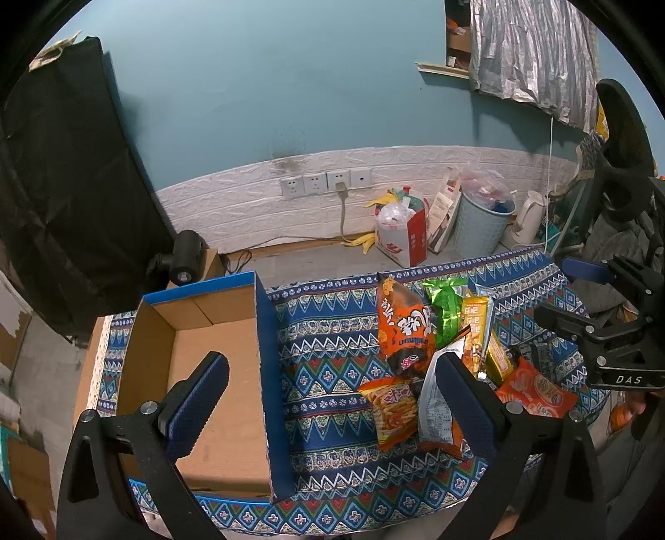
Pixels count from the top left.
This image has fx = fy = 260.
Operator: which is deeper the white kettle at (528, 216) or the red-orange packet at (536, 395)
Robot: The white kettle is the more distant one.
